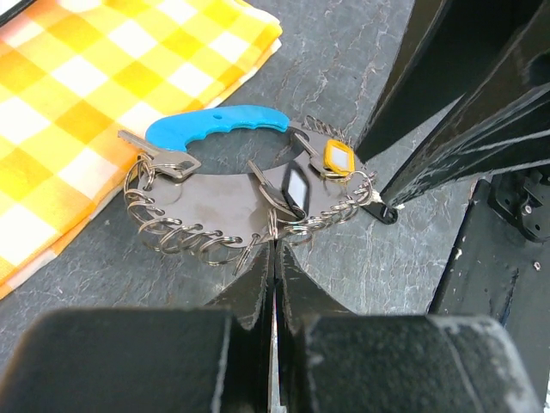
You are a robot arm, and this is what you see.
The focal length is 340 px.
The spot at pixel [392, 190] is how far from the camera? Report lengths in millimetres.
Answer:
147 millimetres or so.
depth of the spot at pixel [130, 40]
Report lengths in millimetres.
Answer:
Depth: 245 millimetres.
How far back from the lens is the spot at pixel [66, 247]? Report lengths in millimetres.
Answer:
Maybe 190 millimetres.
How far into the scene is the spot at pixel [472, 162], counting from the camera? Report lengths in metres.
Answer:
About 0.142 metres from the camera.
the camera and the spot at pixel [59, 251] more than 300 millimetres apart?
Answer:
No
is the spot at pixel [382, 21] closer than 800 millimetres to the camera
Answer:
Yes
